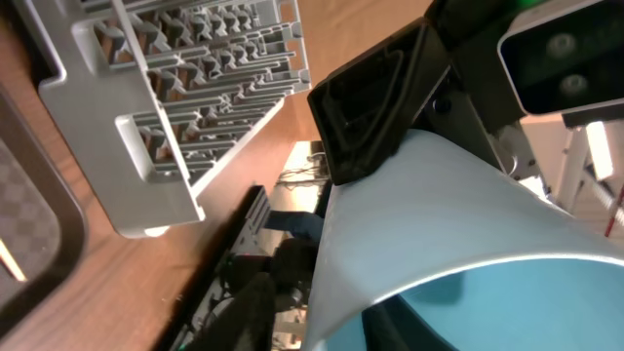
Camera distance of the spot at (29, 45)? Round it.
25 centimetres
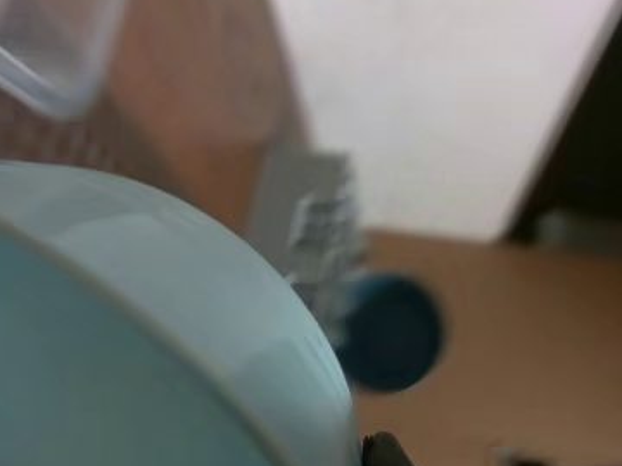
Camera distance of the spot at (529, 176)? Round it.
91 centimetres
